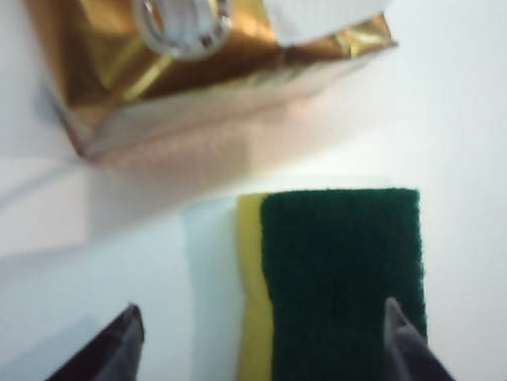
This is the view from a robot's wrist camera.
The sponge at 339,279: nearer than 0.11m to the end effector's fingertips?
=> Yes.
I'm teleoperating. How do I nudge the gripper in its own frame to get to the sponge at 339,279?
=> Right by 0.020m, then down by 0.042m, then forward by 0.053m.
